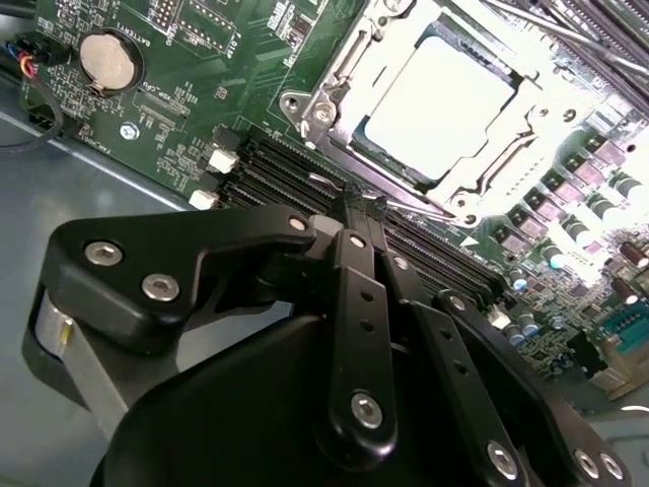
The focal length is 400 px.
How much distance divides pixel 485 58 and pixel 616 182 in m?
0.08

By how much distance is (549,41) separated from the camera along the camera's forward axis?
14.1cm

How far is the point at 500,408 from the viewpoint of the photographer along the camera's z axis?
0.10 m

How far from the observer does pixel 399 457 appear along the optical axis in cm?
6.6

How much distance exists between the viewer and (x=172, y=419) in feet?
0.18

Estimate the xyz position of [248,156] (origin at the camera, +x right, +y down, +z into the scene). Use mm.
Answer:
(-29, -34, 160)

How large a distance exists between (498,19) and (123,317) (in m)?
0.15

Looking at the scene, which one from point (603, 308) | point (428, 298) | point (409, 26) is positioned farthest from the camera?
point (603, 308)

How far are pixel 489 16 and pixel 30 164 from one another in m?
0.18

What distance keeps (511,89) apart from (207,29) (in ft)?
0.37

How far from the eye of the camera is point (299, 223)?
0.12 m

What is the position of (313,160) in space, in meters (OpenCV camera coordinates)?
(-0.004, -0.034, 0.170)

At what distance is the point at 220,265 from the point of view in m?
0.09

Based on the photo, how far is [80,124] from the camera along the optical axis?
16.7 cm

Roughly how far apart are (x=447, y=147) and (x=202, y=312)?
11.4 cm

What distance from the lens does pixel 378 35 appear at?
0.14m

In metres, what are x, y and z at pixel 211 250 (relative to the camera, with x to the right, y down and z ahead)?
(-0.024, 0.002, 0.087)

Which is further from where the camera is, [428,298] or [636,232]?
[636,232]

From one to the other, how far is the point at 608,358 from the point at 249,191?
0.20 m

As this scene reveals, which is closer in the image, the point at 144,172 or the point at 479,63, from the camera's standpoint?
the point at 479,63

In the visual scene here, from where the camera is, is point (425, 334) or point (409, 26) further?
point (409, 26)

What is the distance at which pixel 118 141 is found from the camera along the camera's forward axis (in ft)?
0.56

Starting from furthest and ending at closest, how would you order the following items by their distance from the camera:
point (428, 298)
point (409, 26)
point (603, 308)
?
1. point (603, 308)
2. point (409, 26)
3. point (428, 298)
